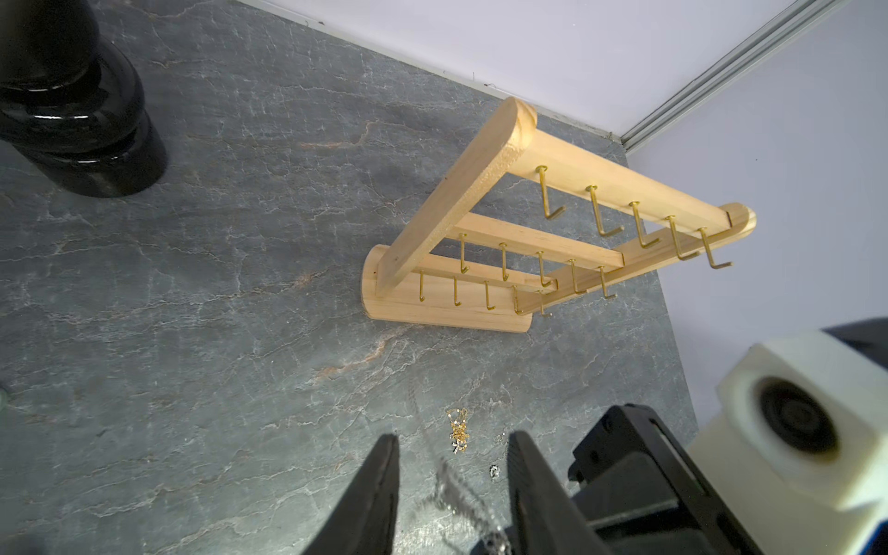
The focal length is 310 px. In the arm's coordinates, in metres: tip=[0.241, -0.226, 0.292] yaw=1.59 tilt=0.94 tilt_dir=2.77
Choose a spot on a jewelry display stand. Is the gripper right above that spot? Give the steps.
Jewelry display stand: at (480, 191)
Spot straight below the gripper: (326, 417)
Error right in the picture ≈ 0.041 m
Error up in the picture ≈ 0.123 m
Picture right, in the arm's axes = (cos(yaw), sin(yaw)) = (cos(1.59), sin(1.59)) = (-0.019, 1.000)
Picture up, in the arm's axes = (-sin(yaw), cos(yaw)) = (-1.000, -0.019)
Move = error right · picture right + error up · picture up = 0.041 · (-0.019, 1.000) + 0.123 · (-1.000, -0.019) = (-0.124, 0.039) m
Target = tip + move = (0.241, -0.226) + (-0.124, 0.039) = (0.117, -0.187) m
Length of the move = √((-0.124)² + 0.039²) = 0.130 m
Lined up (within 0.02 m)? 0.130 ≥ 0.02, so no
